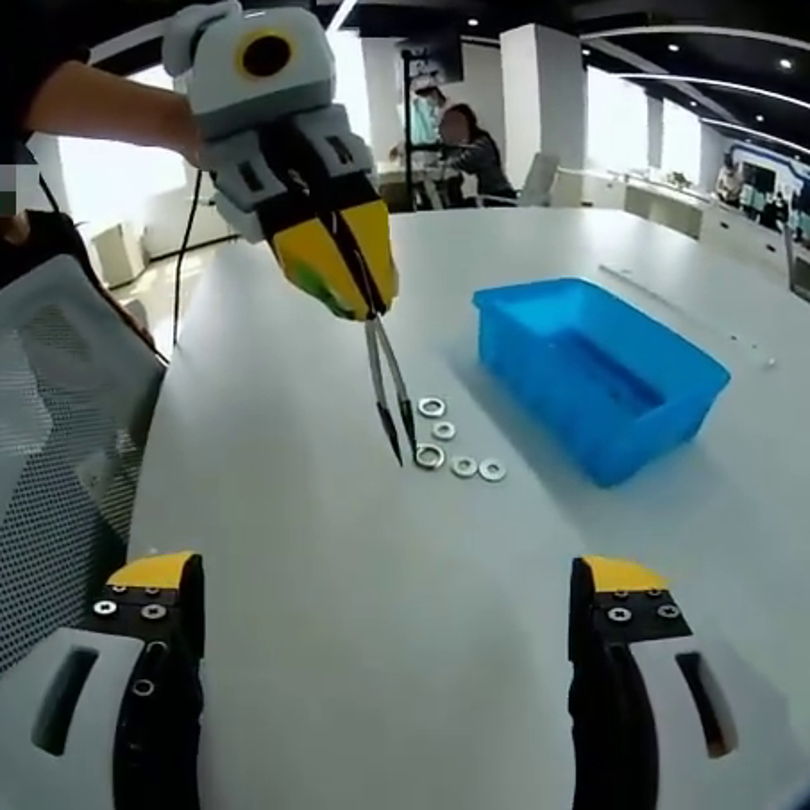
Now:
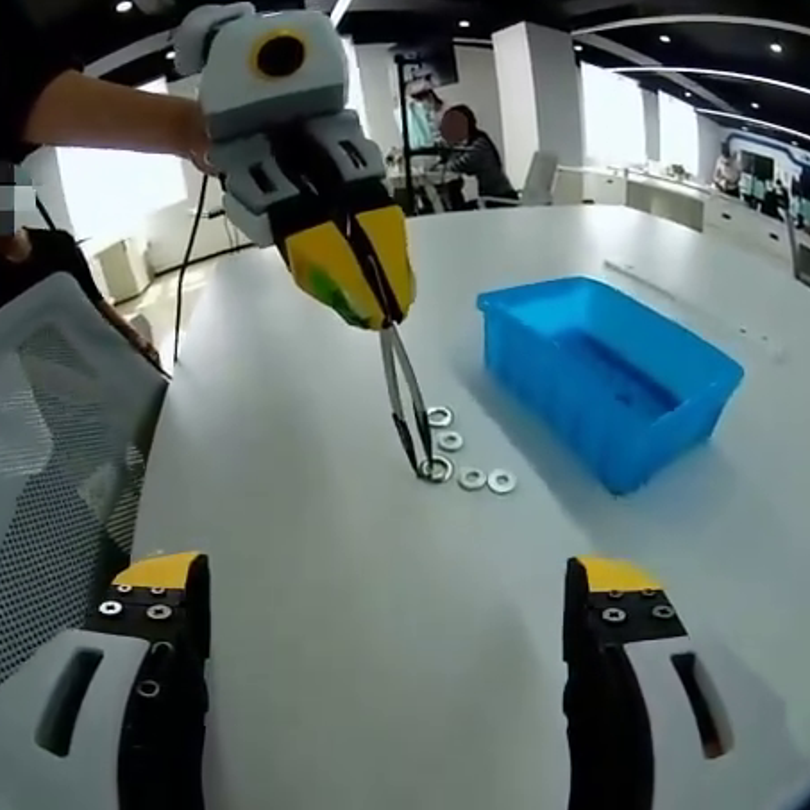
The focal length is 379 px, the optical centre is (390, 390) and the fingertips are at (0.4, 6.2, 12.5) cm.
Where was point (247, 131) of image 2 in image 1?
[235, 129]
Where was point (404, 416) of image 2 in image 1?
[387, 406]
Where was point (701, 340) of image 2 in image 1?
[690, 344]
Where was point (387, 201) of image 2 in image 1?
[372, 196]
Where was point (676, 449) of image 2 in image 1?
[663, 446]
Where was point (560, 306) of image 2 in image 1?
[554, 306]
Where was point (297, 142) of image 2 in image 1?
[285, 138]
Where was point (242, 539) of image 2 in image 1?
[236, 525]
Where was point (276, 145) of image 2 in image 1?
[264, 142]
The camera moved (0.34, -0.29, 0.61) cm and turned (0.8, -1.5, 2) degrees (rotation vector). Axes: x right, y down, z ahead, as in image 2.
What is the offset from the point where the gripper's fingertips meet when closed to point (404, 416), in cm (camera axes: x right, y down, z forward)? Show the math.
Match in image 1: (387, 406)
Lens distortion: small
With the camera's turn undone = (387, 406) rotated by (-0.8, 1.5, -2) degrees = (398, 411)
Disparity in x = 398 - 404 = -6 px, too small to triangulate
Depth: about 17.6 cm
Right of the camera = (x - centre x) * depth / focal length = (404 - 390) * 17.6 / 379 = 0.7 cm
Down from the camera = (y - centre y) * depth / focal length = (416 - 390) * 17.6 / 379 = 1.2 cm
Offset = (right, down, depth) - fingertips = (0.7, 1.2, 17.6) - (0.4, 6.2, 12.5) = (0.3, -5.0, 5.1) cm
Between the fingers? no
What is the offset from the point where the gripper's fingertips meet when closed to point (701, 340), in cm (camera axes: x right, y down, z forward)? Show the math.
Match in image 1: (690, 344)
Lens distortion: too large to triangulate
Depth: about 18.8 cm
Right of the camera: about 20.8 cm
Down from the camera: about -3.4 cm
Offset = (right, down, depth) - fingertips = (20.8, -3.4, 18.8) - (0.4, 6.2, 12.5) = (20.4, -9.6, 6.3) cm
Between the fingers? no
